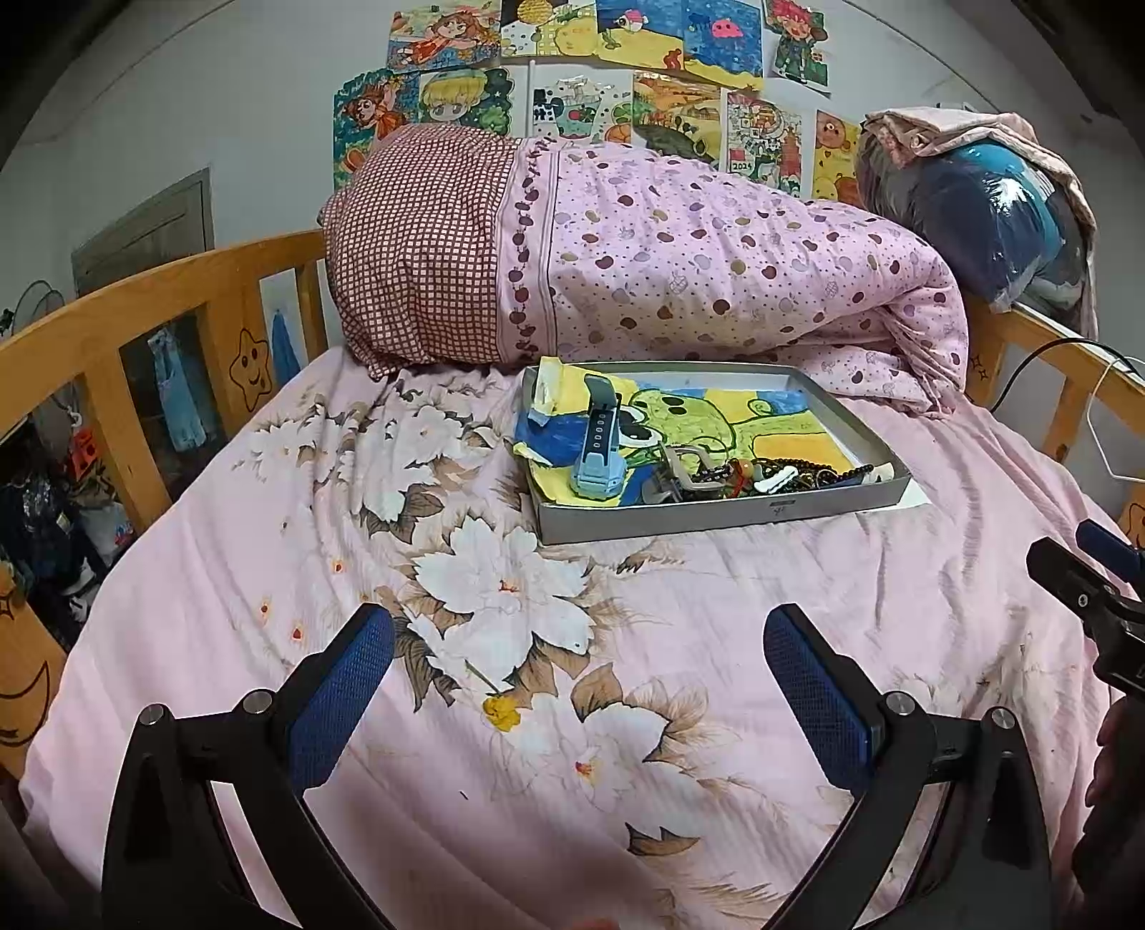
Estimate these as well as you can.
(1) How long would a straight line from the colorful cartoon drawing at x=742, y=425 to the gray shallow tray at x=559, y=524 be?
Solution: 0.262 metres
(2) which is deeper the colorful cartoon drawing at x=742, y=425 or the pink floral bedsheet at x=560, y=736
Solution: the colorful cartoon drawing
